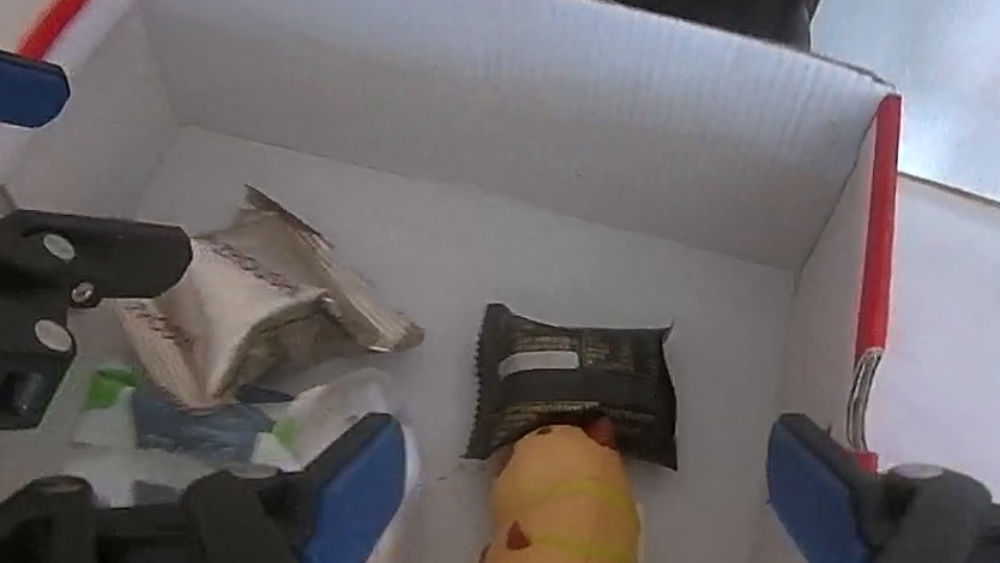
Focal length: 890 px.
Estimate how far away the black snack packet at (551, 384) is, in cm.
29.7
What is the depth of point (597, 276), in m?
0.342
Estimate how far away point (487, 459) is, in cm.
28.9
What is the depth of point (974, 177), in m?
1.247
